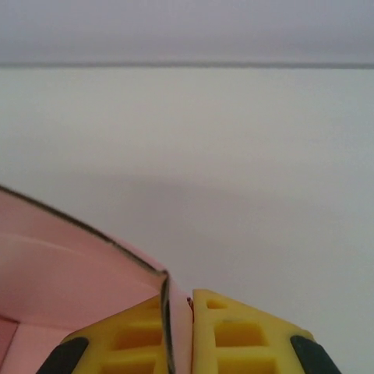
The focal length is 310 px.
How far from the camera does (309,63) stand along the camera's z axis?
435 mm

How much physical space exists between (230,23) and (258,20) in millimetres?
40

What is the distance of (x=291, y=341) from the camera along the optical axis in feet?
0.206

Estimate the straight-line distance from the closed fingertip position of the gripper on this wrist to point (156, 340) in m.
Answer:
0.024

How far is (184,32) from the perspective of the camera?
46.5 centimetres

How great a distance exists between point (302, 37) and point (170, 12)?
0.198 metres

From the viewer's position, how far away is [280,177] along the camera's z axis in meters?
0.299

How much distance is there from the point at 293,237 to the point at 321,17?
0.336 metres

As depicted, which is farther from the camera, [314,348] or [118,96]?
[118,96]

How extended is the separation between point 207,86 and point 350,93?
17.8 cm

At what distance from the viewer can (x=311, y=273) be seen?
23.4 cm

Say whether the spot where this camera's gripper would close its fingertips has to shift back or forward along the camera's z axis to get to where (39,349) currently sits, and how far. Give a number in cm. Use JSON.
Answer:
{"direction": "forward", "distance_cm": 5.6}

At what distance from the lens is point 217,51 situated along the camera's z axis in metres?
0.461

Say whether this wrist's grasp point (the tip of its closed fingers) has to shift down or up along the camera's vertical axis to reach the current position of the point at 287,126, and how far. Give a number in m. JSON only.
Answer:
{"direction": "up", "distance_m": 0.105}

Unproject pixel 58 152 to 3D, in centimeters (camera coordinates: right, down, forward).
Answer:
(-15.0, -4.0, 35.3)

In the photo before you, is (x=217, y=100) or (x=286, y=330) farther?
(x=217, y=100)

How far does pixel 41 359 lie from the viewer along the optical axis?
14.7 centimetres

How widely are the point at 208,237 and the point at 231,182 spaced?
0.214ft

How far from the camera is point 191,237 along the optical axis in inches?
10.43

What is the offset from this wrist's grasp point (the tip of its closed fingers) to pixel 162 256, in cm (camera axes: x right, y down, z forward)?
(-2.0, 2.3, 16.1)

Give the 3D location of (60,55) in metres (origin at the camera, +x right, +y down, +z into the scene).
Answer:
(-0.216, -0.226, 0.514)

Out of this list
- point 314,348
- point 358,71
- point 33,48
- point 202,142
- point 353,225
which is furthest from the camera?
point 33,48

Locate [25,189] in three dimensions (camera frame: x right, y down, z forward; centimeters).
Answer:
(-17.1, 0.3, 32.0)

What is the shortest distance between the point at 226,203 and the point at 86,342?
0.230 m

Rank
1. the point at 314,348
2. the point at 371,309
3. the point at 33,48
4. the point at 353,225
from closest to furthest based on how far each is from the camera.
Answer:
the point at 314,348
the point at 371,309
the point at 353,225
the point at 33,48

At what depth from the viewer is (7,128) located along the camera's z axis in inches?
15.57

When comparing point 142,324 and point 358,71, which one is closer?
point 142,324
